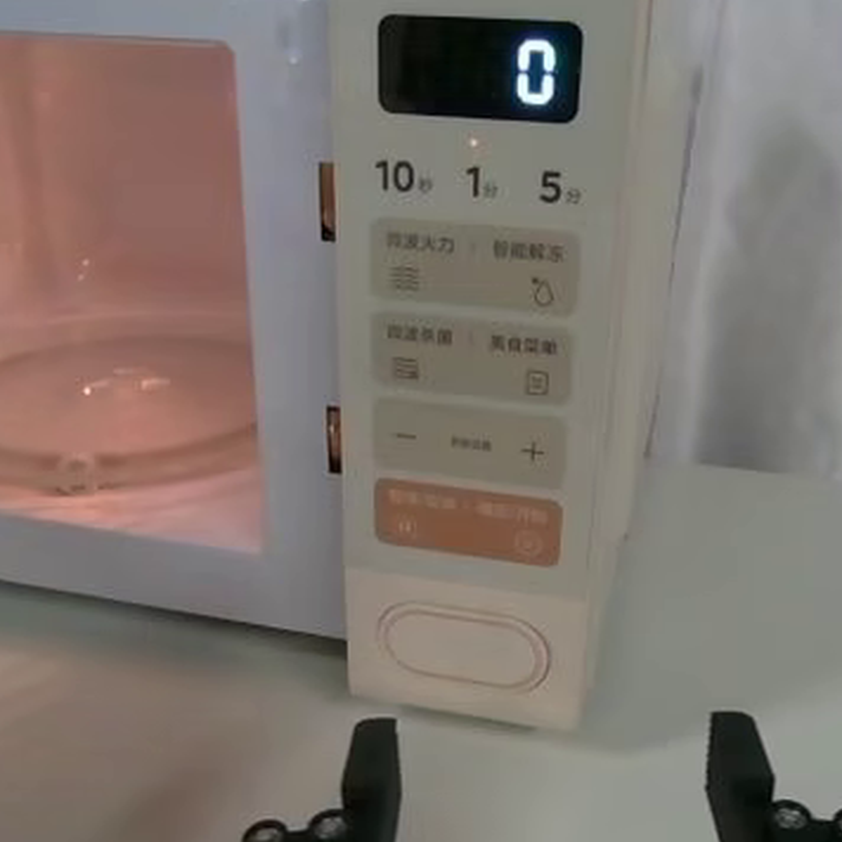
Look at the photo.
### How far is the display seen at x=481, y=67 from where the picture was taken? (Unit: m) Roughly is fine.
0.23 metres.

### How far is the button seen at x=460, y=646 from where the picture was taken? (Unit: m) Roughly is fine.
0.31 metres.

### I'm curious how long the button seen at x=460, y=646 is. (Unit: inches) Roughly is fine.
2 inches.

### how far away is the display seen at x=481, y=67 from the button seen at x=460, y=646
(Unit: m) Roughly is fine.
0.18 metres.

